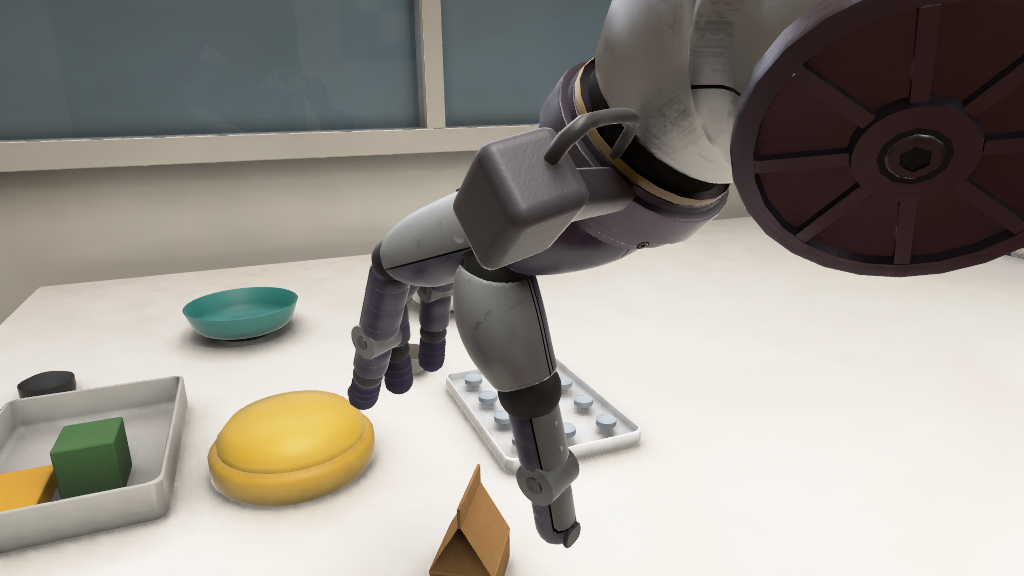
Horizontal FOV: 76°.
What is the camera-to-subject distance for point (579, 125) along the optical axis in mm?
117

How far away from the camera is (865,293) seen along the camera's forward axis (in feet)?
3.505

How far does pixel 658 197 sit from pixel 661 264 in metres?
1.101

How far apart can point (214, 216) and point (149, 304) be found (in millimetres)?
324

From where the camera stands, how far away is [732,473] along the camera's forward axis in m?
0.573

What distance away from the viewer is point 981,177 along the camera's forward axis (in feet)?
0.273

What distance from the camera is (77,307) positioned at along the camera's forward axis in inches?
41.06

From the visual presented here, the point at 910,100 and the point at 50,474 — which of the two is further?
the point at 50,474

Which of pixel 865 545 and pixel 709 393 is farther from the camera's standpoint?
pixel 709 393

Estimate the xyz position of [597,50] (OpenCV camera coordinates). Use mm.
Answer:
(24, -67, 184)

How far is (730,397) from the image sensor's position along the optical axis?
0.714m

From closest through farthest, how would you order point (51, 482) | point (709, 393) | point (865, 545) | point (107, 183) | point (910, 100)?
point (910, 100), point (865, 545), point (51, 482), point (709, 393), point (107, 183)

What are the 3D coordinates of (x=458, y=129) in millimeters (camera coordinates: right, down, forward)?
(-115, -340, 1396)

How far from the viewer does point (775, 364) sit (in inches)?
31.42

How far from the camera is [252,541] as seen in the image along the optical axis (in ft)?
1.618

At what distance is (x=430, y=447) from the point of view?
62.1 centimetres

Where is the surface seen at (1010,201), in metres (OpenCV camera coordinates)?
(0.065, -0.011, 0.084)

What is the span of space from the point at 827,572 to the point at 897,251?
1.467 ft

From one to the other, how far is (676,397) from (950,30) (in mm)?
673

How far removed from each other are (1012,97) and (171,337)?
3.261 feet

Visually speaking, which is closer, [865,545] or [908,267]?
[908,267]

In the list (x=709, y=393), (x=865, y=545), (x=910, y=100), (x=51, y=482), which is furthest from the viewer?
(x=709, y=393)

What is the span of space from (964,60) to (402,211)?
143.4cm
